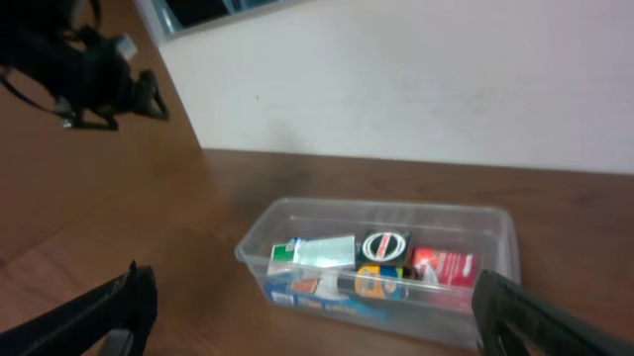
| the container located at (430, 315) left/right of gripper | right |
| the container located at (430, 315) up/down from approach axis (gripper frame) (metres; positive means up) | -0.193 |
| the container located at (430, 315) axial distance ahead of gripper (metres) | 0.166 |
